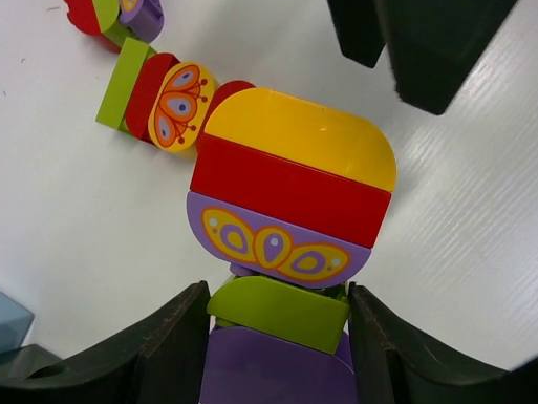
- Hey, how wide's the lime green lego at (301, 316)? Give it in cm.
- 1.8 cm
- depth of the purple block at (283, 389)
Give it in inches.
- 5.7 in
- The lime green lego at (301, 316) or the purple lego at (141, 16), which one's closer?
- the lime green lego
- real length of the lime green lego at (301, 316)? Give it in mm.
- 44 mm
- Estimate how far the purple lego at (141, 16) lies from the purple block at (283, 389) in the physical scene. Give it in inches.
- 11.0 in
